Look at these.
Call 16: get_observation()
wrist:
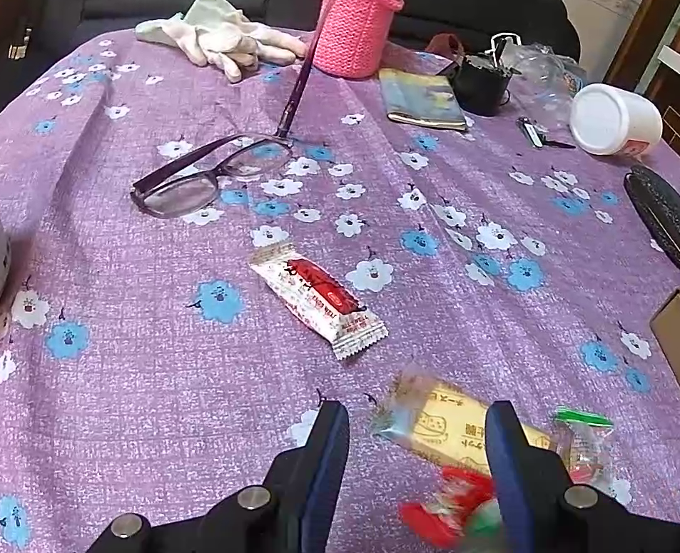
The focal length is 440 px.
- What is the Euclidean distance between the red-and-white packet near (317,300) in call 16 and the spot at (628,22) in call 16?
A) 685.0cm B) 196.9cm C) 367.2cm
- B
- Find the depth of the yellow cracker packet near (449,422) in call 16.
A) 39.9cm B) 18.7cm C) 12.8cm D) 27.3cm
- B
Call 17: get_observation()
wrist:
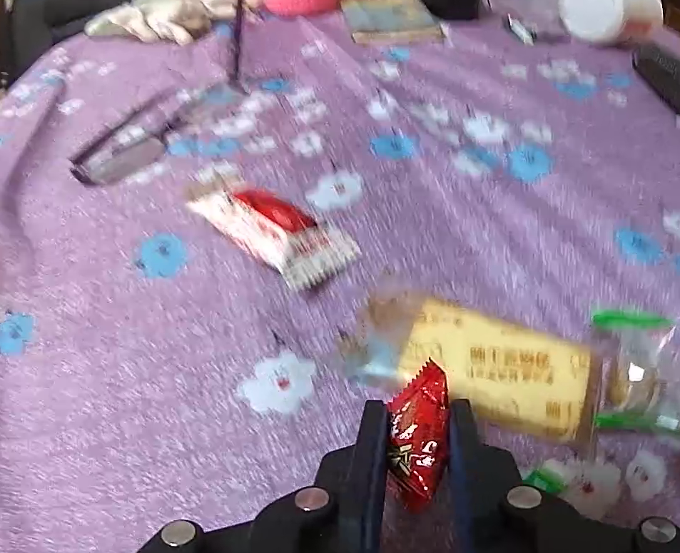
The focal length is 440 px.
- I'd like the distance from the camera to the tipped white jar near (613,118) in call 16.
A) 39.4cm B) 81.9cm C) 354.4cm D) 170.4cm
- A
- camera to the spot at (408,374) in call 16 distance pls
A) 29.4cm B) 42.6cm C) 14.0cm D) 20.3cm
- D
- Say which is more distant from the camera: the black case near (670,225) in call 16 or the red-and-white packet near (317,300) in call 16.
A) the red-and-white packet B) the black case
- B
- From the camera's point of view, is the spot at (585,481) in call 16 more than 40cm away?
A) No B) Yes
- A
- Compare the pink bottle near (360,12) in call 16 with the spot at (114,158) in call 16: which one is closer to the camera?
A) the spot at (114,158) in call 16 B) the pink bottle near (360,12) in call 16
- A
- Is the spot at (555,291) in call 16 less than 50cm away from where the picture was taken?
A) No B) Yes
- B
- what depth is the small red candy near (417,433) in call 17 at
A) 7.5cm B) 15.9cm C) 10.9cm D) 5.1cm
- C
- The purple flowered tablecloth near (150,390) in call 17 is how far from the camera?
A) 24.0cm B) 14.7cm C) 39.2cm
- B
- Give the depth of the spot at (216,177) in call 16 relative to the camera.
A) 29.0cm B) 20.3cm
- A
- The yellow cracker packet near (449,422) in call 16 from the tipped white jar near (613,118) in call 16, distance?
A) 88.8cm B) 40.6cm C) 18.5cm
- B
